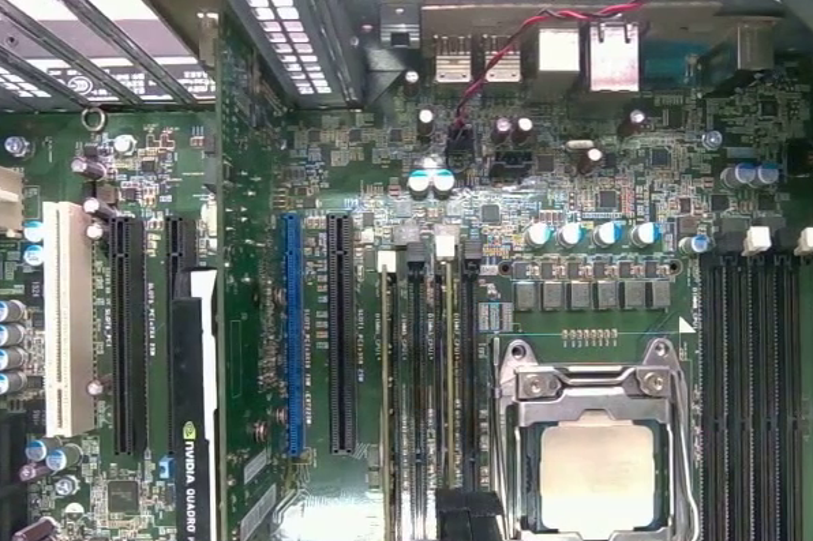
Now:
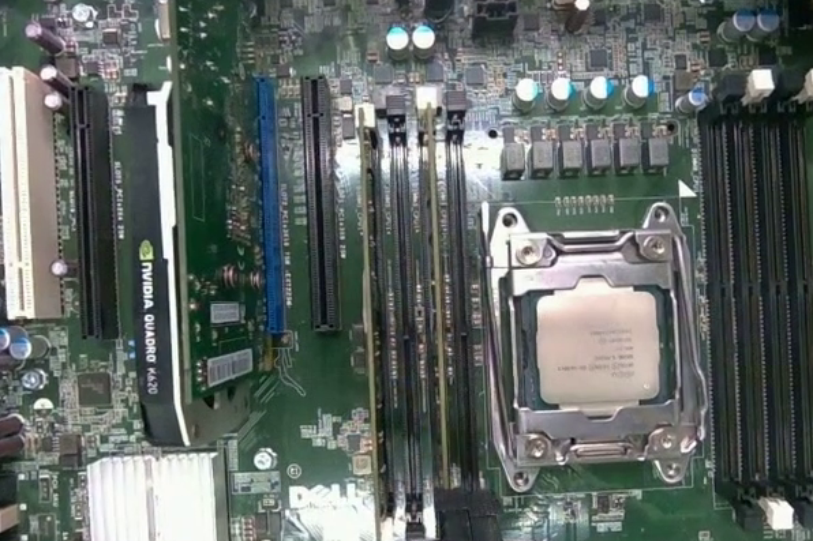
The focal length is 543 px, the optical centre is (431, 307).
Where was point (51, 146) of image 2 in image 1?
[89, 269]
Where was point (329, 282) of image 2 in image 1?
[347, 407]
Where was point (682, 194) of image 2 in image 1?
[682, 330]
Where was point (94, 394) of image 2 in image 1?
[123, 501]
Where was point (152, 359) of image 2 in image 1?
[192, 529]
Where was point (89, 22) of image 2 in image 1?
[129, 151]
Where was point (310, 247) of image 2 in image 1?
[330, 373]
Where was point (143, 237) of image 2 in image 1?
[187, 418]
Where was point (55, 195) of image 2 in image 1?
[92, 314]
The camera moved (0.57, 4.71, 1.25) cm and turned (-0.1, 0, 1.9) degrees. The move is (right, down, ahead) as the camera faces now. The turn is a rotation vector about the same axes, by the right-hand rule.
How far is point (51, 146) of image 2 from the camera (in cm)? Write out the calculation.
In image 1: (89, 269)
Lens distortion: small
Without the rotation = (89, 269) rotated by (0.1, 0, -1.9) degrees = (88, 279)
Shift in y = 279 − 146 = 133 px
Pixels from centre = 279 − 307 = -28 px
Depth = (focal length × move down − pixels from centre × move ahead) ÷ shift = (543 × 4.71 − (-28) × 1.25) ÷ 133 = (2557.53 − (-35)) ÷ 133 = 2592.53 ÷ 133 = 19.5 cm
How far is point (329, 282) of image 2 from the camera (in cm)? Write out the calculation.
In image 1: (347, 407)
Lens distortion: small
Without the rotation = (347, 407) rotated by (0.1, 0, -1.9) degrees = (350, 409)
Shift in y = 409 − 282 = 127 px
Pixels from centre = 409 − 307 = 102 px
Depth = (focal length × move down − pixels from centre × move ahead) ÷ shift = (543 × 4.71 − 102 × 1.25) ÷ 127 = (2557.53 − 127.5) ÷ 127 = 2430.03 ÷ 127 = 19.1 cm
